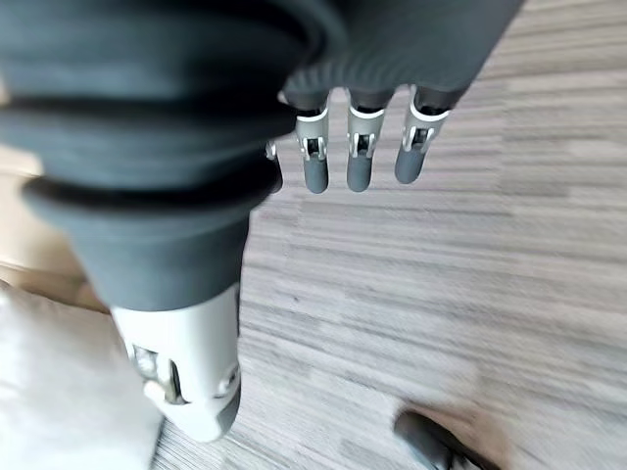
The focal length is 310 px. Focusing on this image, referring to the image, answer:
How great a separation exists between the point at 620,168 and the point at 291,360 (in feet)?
2.434

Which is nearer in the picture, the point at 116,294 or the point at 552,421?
the point at 116,294

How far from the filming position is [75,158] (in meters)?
0.048

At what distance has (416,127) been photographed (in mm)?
135

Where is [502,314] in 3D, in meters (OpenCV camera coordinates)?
(0.369, 0.114, 0.563)

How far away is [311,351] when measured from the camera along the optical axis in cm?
69.3

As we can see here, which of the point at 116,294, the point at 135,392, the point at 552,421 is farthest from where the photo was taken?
the point at 135,392

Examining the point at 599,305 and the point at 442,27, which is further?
the point at 599,305

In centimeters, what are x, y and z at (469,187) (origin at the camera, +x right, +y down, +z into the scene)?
(36.5, -13.7, 66.1)

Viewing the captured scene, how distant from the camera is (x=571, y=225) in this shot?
1.848ft

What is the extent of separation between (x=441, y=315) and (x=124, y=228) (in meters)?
0.646

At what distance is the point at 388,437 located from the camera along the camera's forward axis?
22.79 inches

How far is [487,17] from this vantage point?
0.062 metres

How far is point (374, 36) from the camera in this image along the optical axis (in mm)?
63

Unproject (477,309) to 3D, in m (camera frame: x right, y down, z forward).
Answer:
(0.336, 0.109, 0.582)

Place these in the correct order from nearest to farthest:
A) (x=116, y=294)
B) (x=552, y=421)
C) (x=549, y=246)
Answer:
(x=116, y=294)
(x=552, y=421)
(x=549, y=246)

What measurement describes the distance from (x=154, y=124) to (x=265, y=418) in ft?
2.464

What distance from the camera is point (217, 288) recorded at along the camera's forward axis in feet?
0.230

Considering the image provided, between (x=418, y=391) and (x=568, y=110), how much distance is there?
25.38 inches

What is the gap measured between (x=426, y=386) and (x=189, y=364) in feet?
2.002

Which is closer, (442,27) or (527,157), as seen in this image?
(442,27)

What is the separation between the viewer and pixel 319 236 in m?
0.778

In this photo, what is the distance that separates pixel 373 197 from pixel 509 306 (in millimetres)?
361
